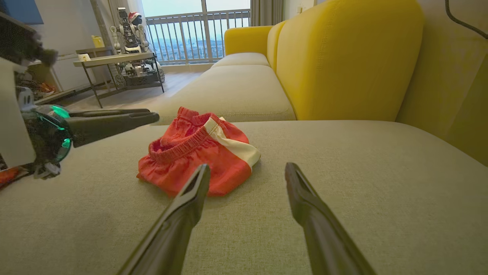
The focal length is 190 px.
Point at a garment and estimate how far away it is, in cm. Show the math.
Location: (198, 149)
Opposite edges: (162, 136), (240, 184)
Apparent size = √((240 - 162)² + (184 - 136)²) = 92 px
Actual size ≈ 13.3 cm
Depth = focal length · actual size / apparent size = 190 · 13.3 / 92 = 27.5 cm
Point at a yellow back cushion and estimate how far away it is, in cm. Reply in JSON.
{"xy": [342, 57], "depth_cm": 52.8}
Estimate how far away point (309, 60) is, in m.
0.589
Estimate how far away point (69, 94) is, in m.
2.503
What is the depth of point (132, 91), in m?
2.596
